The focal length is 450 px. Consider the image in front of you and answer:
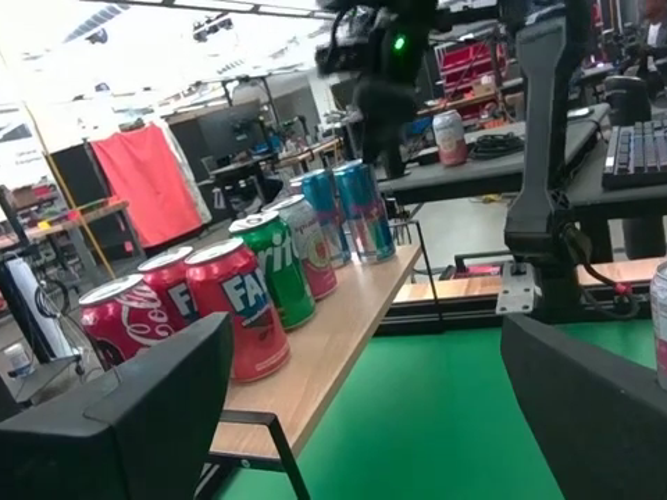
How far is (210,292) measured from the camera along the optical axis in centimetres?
37.8

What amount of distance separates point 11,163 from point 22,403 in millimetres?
3266

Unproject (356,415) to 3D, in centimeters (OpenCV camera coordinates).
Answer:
(2.8, 20.6, 55.6)

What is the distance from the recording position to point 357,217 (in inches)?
23.10

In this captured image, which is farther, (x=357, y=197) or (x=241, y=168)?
(x=241, y=168)

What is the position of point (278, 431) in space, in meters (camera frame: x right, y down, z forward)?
(-0.036, 0.119, 0.294)

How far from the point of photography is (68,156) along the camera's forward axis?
4581mm

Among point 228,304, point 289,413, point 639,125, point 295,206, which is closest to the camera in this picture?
point 289,413

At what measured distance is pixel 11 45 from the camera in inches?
176.52

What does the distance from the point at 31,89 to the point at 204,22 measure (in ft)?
6.405

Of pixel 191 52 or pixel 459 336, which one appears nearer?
pixel 459 336

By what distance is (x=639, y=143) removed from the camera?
0.957 metres

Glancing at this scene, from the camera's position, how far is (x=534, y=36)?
1.826 feet

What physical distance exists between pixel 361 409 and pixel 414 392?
0.070 metres

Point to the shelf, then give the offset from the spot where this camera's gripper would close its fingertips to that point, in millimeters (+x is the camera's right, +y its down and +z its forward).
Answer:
(338,346), offset (-4, 71, 313)

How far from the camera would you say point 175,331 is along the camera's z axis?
402 millimetres

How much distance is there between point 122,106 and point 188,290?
5.274 m

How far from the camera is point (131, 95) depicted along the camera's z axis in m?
4.913
